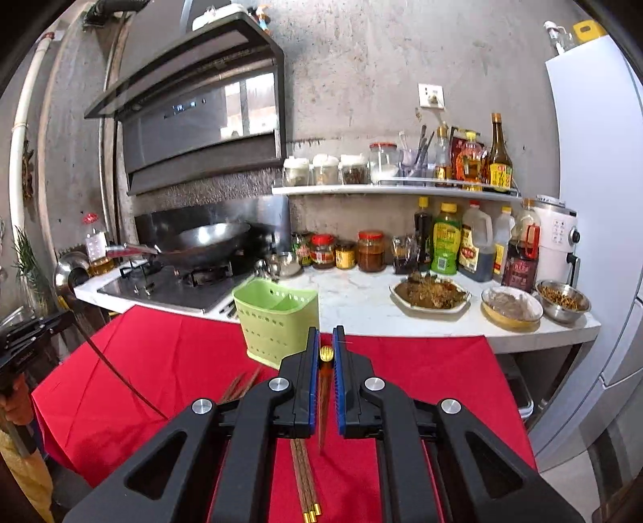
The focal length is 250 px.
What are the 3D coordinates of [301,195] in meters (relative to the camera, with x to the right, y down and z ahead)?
(-0.083, -0.287, 0.865)

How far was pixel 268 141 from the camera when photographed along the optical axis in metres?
0.77

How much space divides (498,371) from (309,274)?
0.65 metres

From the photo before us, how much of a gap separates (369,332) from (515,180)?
77.7cm

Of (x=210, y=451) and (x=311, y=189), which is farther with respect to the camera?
(x=311, y=189)

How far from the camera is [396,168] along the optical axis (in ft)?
2.22

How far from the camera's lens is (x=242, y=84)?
66.7cm

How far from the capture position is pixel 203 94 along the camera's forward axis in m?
0.70

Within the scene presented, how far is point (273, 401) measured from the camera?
2.75 inches

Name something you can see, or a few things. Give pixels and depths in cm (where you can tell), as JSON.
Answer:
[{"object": "holder", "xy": [277, 317], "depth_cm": 36.9}, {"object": "gold-tipped chopstick", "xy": [325, 354]}]

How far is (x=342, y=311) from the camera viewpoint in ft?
2.01

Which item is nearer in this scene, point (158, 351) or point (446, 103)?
point (158, 351)

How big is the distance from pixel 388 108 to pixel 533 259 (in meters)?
0.67

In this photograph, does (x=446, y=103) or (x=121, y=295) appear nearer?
(x=446, y=103)

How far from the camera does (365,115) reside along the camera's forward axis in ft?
2.32

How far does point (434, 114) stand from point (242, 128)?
2.214ft

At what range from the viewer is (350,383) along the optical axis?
81mm

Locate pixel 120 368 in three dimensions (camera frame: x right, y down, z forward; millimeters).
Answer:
(-451, 208, 380)
